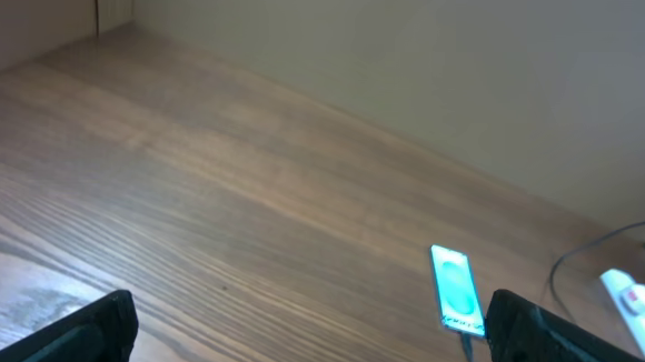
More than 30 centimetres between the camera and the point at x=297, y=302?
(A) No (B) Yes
B

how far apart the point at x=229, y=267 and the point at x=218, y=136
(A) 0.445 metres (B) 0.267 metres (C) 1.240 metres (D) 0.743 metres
B

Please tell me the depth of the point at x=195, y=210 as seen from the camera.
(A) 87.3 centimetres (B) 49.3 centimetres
B

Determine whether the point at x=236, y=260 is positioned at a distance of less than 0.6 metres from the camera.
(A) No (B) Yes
B

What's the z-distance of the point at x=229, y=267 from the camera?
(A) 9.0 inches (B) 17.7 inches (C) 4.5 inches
B

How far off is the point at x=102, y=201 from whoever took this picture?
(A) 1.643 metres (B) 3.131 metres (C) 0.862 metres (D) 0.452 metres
D

